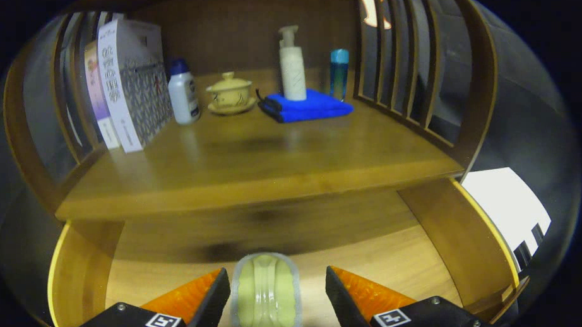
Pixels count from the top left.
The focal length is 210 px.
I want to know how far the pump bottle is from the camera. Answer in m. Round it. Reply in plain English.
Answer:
About 0.34 meters from the camera.
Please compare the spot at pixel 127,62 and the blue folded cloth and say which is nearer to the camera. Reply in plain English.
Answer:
The spot at pixel 127,62.
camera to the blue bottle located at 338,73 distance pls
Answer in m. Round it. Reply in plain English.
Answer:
About 0.36 meters from the camera.
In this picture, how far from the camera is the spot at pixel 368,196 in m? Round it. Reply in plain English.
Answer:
The depth is 0.34 meters.
